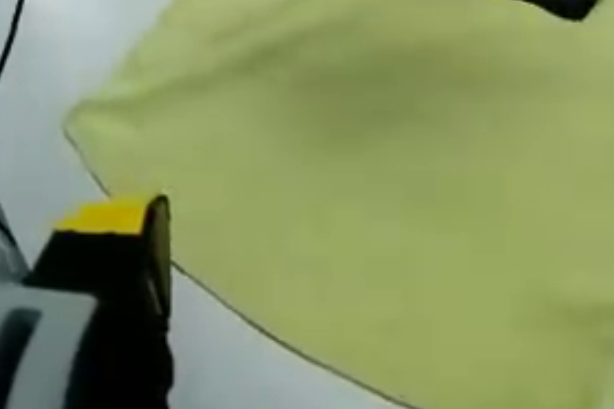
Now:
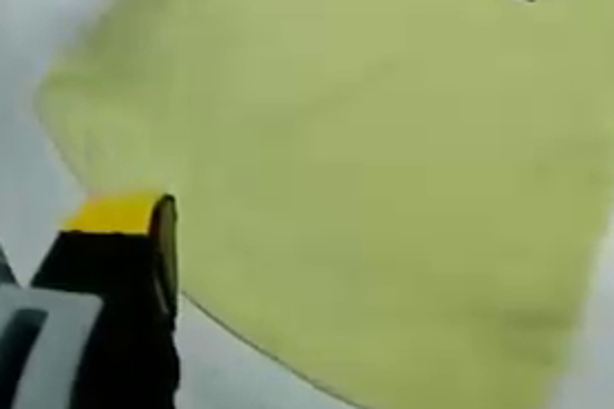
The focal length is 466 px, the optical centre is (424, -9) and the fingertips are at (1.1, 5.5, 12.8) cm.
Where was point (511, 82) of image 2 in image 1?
[558, 96]
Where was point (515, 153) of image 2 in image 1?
[565, 162]
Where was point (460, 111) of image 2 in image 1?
[510, 123]
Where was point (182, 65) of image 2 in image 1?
[222, 87]
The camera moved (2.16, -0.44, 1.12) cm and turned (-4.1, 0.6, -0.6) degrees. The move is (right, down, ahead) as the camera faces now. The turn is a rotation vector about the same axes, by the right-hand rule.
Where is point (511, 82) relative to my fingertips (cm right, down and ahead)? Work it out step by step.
Match in image 1: (558, 96)
Lens distortion: too large to triangulate
Estimated depth ≈ 19.5 cm
Right of the camera = (x − centre x) × depth ÷ focal length = (511 − 424) × 19.5 ÷ 466 = 3.6 cm
Down from the camera = (y − centre y) × depth ÷ focal length = (82 − (-9)) × 19.5 ÷ 466 = 3.8 cm
Offset = (right, down, depth) − fingertips = (3.6, 3.8, 19.5) − (1.1, 5.5, 12.8) = (2.5, -1.7, 6.7) cm
Between the fingers? no
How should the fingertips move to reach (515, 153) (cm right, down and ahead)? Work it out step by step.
Match in image 1: (565, 162)
Lens distortion: too large to triangulate
Estimated depth ≈ 17.1 cm
Right of the camera ≈ 3.5 cm
Down from the camera ≈ 6.3 cm
Offset = (right, down, depth) − fingertips = (3.5, 6.3, 17.1) − (1.1, 5.5, 12.8) = (2.4, 0.8, 4.3) cm
Between the fingers? no
